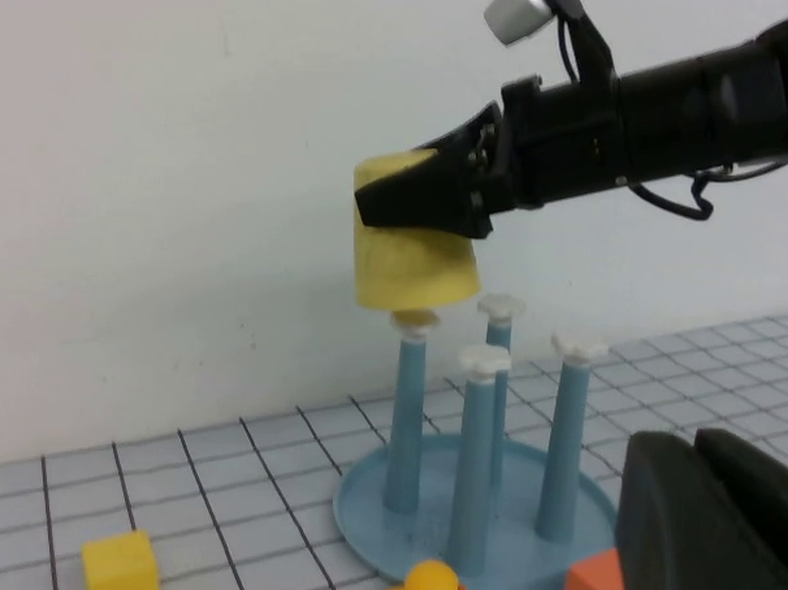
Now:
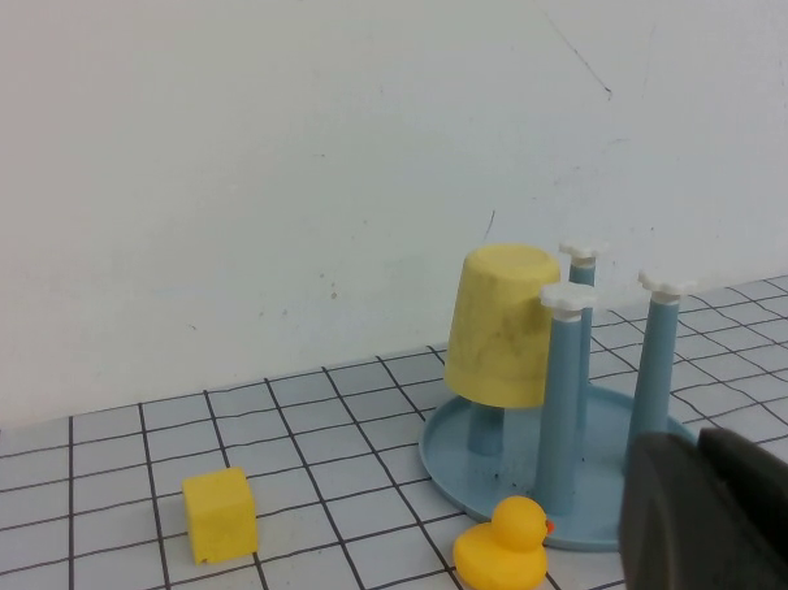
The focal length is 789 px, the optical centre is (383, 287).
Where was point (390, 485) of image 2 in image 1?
[303, 546]
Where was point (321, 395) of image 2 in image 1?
[237, 449]
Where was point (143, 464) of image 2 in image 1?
[43, 524]
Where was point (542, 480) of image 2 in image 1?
[455, 540]
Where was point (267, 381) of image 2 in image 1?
[180, 433]
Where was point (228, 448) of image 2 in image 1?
[134, 507]
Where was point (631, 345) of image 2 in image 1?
[547, 398]
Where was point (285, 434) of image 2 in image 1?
[196, 491]
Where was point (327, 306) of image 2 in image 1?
[245, 356]
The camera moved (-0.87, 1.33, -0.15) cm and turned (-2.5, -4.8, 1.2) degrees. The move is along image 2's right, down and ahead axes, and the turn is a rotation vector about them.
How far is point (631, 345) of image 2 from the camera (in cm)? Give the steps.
In image 1: (547, 398)
Lens distortion: small
Corrected for the turn = (547, 398) rotated by (2.5, 4.8, -1.2) degrees = (618, 361)
Shift in y = 361 - 345 = 16 px
Pixels from centre = 361 - 287 = 74 px
Depth = (focal length · move down - pixels from centre · move ahead) / shift = (789 · 1.33 - 74 · (-0.15)) / 16 = (1049.37 - (-11.1)) / 16 = 1060.47 / 16 = 66.3 cm
